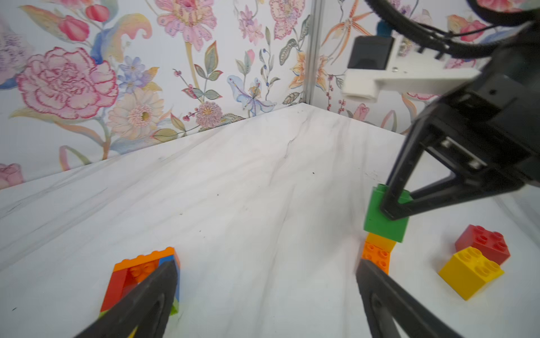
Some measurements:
1. Please estimate how far the yellow brick near (469,270) lies ahead of the gripper tips along its pointing axis. No need to be exact.
73 millimeters.
2. Teleop check — nudging the hand 100 millimeters forward, would it still be short of the small green studded plastic brick near (379,226)?
No.
3. Give the lateral move that would center the gripper on the small green studded plastic brick near (379,226). No need to be exact.
101 millimeters to the right.
4. lateral delta fingertips to the yellow brick near (469,270)
No need to be exact.
221 millimeters to the right.
